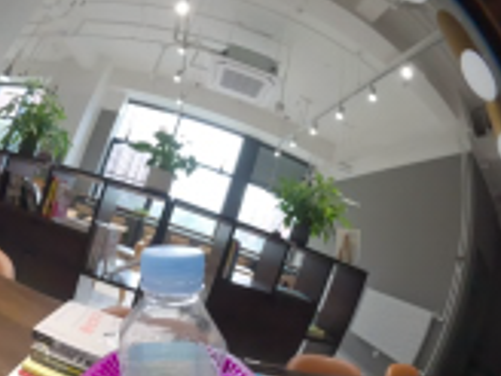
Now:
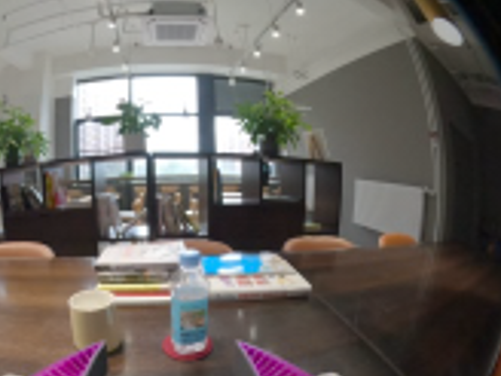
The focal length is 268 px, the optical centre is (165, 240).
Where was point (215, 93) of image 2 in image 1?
[256, 160]
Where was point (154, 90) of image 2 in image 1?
[198, 135]
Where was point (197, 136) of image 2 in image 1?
[224, 197]
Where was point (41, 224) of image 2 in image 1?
[28, 229]
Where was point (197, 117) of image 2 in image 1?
[230, 179]
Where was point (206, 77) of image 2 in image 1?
[253, 142]
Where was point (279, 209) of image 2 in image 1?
[289, 305]
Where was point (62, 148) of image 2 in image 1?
[90, 161]
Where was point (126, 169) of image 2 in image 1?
[144, 205]
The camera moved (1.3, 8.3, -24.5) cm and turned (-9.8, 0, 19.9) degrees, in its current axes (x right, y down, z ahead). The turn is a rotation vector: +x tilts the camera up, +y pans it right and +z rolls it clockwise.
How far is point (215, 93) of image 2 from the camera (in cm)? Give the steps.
In image 1: (256, 160)
Lens distortion: too large to triangulate
Estimated depth ~ 586.5 cm
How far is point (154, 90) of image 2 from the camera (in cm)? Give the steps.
In image 1: (198, 135)
Lens distortion: too large to triangulate
Estimated depth ~ 579.4 cm
